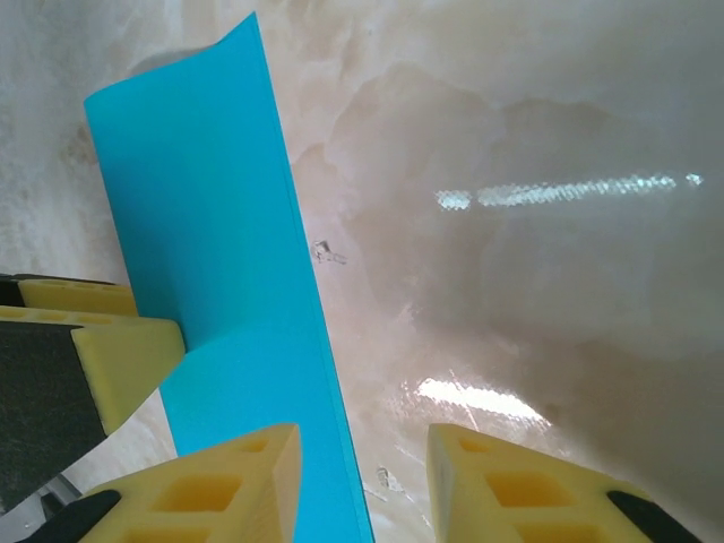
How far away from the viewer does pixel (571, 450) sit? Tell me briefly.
About 96 mm from the camera.

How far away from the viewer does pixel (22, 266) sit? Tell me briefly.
About 360 mm from the camera.

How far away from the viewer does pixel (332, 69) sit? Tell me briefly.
About 117 mm from the camera.

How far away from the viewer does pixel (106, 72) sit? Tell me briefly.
About 196 mm from the camera.

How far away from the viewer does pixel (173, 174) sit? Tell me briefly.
About 163 mm from the camera.

